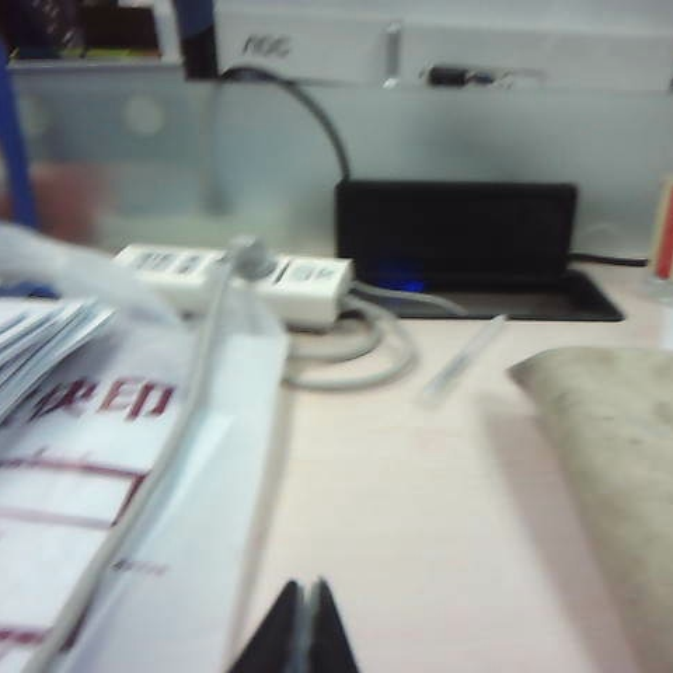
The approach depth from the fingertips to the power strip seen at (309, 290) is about 37.6cm.
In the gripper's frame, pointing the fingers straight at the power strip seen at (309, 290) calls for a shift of 4.0cm to the left and 12.4cm down.
